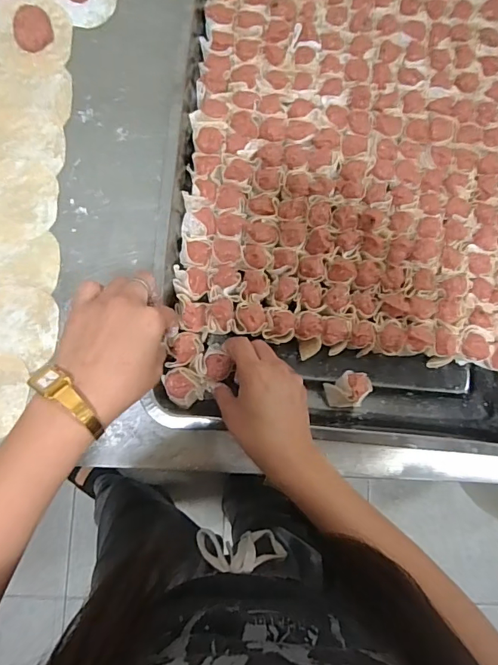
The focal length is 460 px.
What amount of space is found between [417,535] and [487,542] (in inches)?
9.80

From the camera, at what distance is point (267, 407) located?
0.365 meters

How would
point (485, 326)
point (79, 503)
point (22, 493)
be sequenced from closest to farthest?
point (22, 493) → point (485, 326) → point (79, 503)

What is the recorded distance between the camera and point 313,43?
0.489 metres

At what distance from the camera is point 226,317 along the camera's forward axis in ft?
1.417

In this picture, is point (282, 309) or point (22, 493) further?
point (282, 309)

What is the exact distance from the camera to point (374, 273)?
45.5 centimetres

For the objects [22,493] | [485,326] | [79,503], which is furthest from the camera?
[79,503]

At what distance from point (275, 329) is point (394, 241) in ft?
0.497

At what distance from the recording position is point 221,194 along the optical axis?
460 millimetres

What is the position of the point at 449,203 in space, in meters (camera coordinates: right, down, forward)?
(0.206, -0.130, 0.470)

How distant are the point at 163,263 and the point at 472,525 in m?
1.249

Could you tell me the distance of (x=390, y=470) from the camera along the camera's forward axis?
457 mm

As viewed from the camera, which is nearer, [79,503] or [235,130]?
[235,130]

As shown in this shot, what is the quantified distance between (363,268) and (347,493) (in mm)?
219

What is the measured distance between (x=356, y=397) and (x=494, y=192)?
0.261 m

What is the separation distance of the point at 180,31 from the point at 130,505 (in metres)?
0.598

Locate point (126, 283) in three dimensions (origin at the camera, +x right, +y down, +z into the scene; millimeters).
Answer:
(-97, -38, 370)

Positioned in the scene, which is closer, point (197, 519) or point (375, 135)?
point (375, 135)

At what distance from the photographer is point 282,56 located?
0.482 meters

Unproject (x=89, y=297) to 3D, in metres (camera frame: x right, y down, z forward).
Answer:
(-0.121, -0.025, 0.353)

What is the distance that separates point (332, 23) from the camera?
493 mm

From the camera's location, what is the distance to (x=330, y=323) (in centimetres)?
44.8
